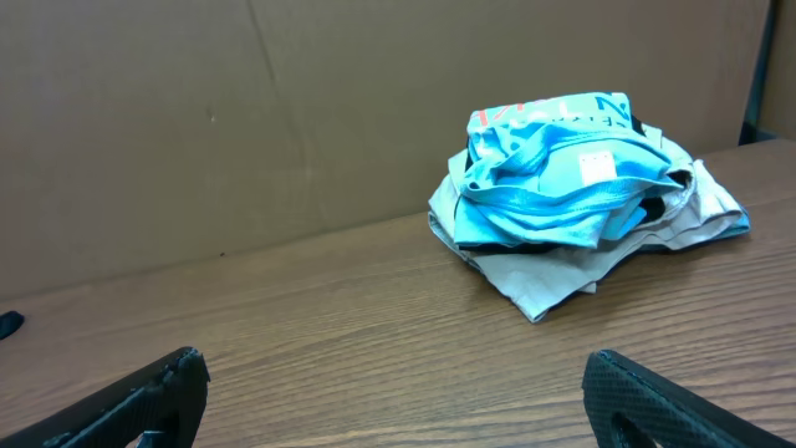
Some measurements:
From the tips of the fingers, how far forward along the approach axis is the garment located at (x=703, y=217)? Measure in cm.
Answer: Approx. 27.2 cm.
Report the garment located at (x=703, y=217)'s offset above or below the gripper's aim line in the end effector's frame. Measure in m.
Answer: Move 0.079 m down.
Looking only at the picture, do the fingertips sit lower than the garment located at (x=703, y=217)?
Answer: Yes.
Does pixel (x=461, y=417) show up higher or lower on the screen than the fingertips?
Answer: In the frame, pixel (x=461, y=417) appears lower than the fingertips.
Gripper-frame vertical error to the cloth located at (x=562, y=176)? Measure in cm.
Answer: Shift 3.3 cm down.
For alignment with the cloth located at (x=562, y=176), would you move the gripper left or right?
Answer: Right, that's it.
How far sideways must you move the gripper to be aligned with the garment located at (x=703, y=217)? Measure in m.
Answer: My estimate is 0.286 m right.
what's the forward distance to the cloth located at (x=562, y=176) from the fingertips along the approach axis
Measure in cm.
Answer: Roughly 25.1 cm.
